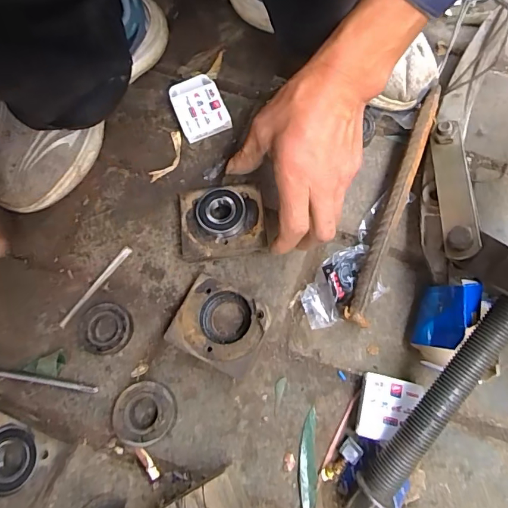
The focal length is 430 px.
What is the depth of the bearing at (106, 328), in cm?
39.7
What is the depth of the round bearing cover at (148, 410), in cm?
37.1
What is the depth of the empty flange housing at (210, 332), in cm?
38.9
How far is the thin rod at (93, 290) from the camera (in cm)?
41.4
